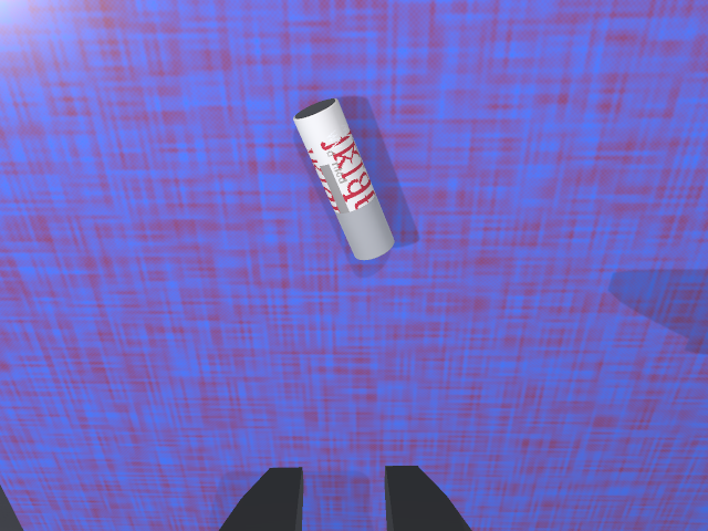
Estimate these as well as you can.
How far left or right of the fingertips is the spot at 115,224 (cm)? 7.8 cm left
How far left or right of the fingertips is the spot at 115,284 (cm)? 8.4 cm left
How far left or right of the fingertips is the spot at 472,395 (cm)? 5.3 cm right
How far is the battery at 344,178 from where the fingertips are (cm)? 8.9 cm
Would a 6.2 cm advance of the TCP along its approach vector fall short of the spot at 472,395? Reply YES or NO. YES
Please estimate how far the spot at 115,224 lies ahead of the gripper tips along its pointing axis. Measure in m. 0.104 m
